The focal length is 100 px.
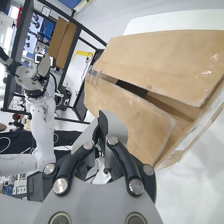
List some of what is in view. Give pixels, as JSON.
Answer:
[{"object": "side label", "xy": [190, 140]}]

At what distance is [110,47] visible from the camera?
0.31 meters

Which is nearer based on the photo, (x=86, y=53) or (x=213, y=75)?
(x=213, y=75)

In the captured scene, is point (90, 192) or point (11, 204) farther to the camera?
point (11, 204)

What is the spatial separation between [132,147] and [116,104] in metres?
0.10

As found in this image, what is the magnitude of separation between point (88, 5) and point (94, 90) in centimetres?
305.0

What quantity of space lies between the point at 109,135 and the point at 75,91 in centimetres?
201.6

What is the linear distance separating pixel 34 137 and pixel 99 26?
6.745ft

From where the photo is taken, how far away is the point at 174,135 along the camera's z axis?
0.17 m

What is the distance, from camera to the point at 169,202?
0.925 feet

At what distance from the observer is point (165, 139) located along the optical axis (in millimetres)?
161

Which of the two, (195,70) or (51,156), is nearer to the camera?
(195,70)

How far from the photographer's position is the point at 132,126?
212mm

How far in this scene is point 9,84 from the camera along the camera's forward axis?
0.59m

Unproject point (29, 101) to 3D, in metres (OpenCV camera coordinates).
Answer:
(-0.287, -0.034, 0.332)

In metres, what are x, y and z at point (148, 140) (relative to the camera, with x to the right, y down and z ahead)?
(0.063, 0.050, 0.182)

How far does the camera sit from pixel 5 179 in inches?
121.39

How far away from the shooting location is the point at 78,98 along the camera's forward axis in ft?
3.65
